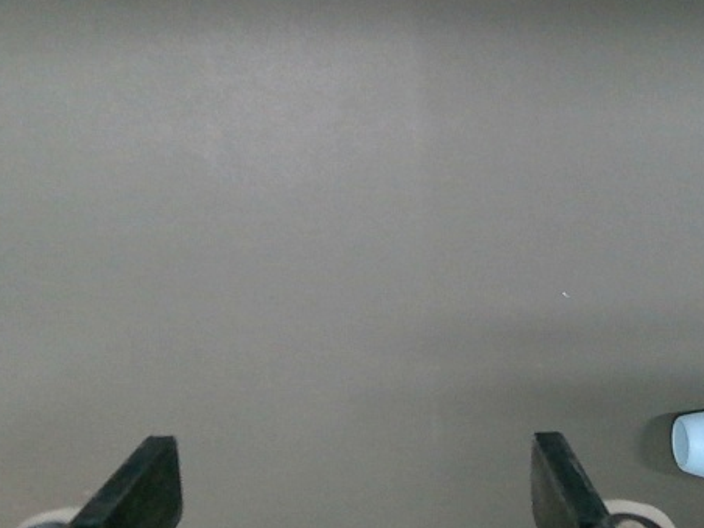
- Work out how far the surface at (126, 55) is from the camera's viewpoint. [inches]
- 24.0 in
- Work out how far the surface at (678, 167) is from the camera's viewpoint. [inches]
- 22.7 in
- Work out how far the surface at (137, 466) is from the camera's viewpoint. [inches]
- 5.5 in
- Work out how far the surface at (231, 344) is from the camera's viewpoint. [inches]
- 25.3 in
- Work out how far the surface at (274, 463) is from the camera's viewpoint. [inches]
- 25.8 in
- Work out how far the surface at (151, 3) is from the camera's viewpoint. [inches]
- 23.7 in
